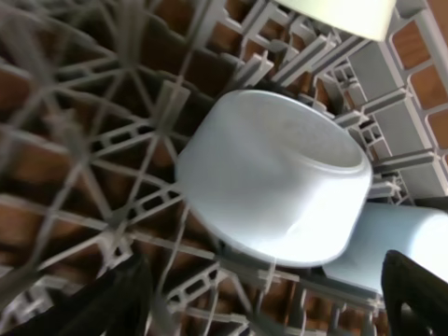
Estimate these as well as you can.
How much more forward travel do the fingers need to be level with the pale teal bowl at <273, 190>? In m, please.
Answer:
Approximately 0.06 m.
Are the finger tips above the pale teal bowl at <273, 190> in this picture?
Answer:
No.
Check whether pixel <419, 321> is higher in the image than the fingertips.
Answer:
No.
